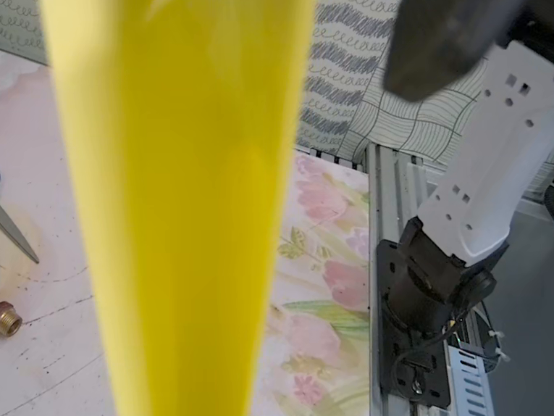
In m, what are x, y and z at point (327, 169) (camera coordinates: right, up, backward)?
(0.070, 0.057, -0.763)

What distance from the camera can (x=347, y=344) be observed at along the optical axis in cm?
55.7

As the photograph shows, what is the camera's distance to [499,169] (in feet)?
1.261

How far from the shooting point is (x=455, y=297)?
1.620 ft

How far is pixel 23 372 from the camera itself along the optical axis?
420mm

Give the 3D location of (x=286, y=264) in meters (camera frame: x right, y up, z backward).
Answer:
(0.006, -0.064, -0.607)

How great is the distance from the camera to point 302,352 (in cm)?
53.1

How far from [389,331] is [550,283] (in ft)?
0.937

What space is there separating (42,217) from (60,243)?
0.044m

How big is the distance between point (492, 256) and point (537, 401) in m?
0.206

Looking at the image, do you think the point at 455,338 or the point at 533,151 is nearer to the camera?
the point at 533,151

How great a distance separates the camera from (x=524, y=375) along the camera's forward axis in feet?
1.966

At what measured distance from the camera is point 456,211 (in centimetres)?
43.5

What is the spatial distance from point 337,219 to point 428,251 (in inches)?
8.62

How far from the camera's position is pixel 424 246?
19.00 inches

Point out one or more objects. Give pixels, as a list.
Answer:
- paper (177, 188)
